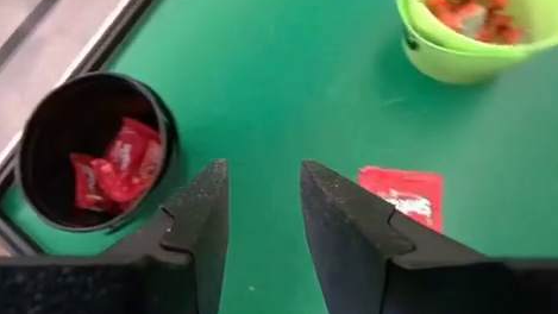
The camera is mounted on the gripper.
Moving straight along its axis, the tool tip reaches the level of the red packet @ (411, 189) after 23 cm.
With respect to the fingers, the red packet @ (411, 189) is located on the right.
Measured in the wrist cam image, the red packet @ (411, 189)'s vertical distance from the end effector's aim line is 15 cm down.
